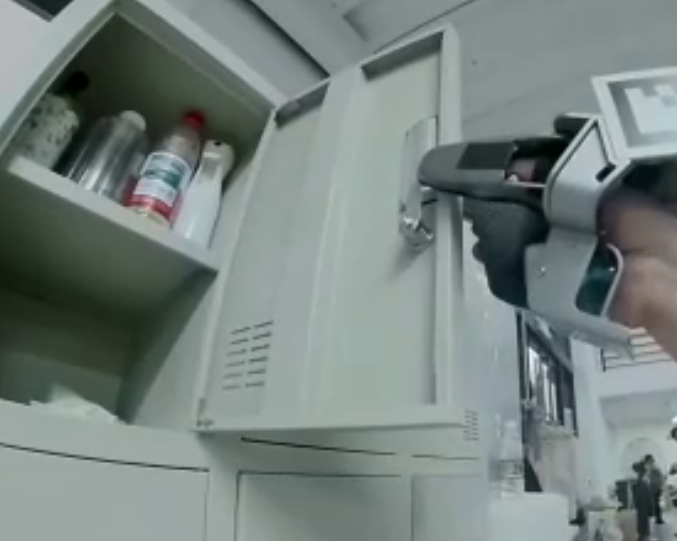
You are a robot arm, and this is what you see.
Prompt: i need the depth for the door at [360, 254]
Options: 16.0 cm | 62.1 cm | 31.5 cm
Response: 31.5 cm

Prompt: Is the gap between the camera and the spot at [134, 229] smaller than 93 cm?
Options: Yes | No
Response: Yes

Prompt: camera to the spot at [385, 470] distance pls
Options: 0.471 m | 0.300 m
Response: 0.471 m

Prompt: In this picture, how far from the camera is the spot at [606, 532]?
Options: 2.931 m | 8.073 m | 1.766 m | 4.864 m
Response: 1.766 m

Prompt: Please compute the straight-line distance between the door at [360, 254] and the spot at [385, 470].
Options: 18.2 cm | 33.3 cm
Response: 33.3 cm

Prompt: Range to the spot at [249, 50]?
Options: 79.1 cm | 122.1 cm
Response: 122.1 cm

